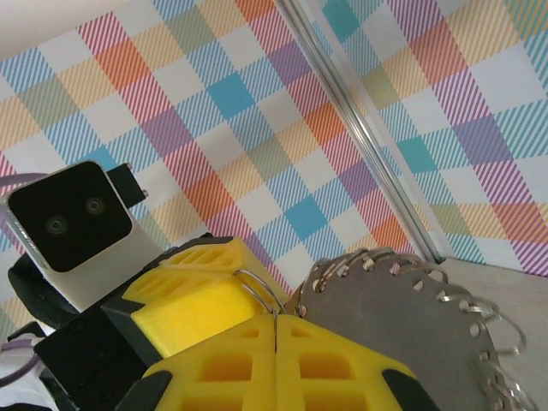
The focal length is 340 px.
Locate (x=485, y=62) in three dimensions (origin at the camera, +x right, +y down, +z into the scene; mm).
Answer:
(334, -225, 517)

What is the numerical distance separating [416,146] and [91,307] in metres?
0.75

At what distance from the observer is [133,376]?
0.474 feet

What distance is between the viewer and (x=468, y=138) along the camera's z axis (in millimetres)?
621

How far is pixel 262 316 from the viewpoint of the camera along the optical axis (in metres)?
0.09

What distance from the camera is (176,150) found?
2.531ft

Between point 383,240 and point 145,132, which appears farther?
point 383,240

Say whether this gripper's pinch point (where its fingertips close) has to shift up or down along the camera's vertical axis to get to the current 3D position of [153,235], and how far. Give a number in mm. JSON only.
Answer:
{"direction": "down", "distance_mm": 31}

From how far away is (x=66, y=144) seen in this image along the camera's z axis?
714 mm

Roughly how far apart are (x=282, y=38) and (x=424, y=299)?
84.8cm

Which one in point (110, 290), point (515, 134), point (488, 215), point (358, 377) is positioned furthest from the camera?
point (488, 215)

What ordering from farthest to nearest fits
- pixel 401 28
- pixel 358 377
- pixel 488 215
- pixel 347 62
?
pixel 347 62, pixel 488 215, pixel 401 28, pixel 358 377

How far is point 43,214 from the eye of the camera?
143 millimetres

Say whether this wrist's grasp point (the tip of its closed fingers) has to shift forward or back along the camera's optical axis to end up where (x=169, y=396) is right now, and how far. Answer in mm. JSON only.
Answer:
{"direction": "back", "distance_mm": 36}

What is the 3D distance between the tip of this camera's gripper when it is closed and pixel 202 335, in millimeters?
25

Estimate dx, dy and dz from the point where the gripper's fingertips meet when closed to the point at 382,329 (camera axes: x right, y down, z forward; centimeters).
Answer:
(3.7, 0.6, 2.1)

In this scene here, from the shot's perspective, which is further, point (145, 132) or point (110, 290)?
point (145, 132)

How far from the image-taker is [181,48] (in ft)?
2.54

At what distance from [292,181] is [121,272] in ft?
2.29

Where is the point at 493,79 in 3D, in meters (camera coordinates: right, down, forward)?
(0.349, -0.199, 0.520)

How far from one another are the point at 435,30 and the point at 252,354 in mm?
648

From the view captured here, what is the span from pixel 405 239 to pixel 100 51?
2.895ft

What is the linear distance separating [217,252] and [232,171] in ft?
2.23

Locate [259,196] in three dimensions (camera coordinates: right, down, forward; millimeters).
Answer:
(-25, -25, 819)

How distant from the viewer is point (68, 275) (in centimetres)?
14.8

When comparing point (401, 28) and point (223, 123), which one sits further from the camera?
point (223, 123)

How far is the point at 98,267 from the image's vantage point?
15.6 cm
